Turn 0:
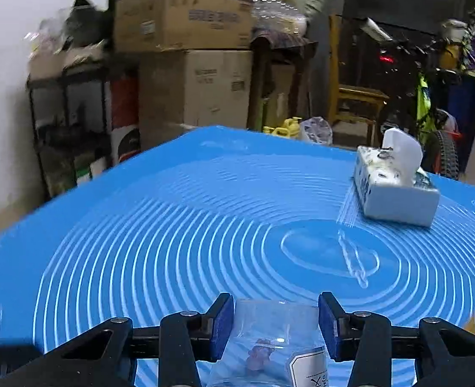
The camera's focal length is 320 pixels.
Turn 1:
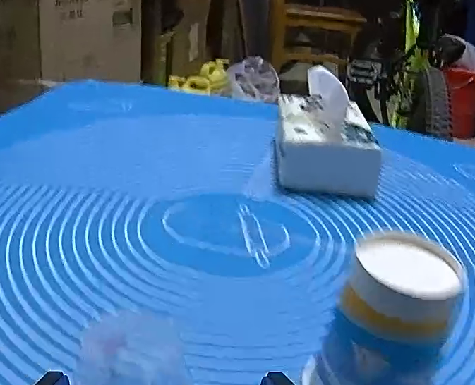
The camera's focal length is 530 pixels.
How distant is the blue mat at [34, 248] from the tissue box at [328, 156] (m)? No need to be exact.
Approx. 0.26 metres
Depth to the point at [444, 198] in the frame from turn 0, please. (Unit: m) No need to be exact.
Approx. 0.42 metres
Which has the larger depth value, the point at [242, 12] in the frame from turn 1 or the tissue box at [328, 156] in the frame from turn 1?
The point at [242, 12] in the frame from turn 1
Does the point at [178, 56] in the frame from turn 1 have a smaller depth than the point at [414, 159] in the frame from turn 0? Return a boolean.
False
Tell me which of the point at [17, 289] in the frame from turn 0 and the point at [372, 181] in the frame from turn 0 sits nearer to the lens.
The point at [17, 289] in the frame from turn 0
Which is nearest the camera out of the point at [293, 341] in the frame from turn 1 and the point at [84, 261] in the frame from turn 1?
The point at [293, 341] in the frame from turn 1
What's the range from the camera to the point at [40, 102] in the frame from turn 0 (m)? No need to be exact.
Approx. 1.10 metres
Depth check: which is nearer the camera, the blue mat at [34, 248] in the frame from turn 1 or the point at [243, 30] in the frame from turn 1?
The blue mat at [34, 248] in the frame from turn 1
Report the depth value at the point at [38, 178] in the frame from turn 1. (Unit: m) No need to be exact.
Approx. 0.47 metres
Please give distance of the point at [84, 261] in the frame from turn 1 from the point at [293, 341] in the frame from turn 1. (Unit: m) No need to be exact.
Approx. 0.15 metres
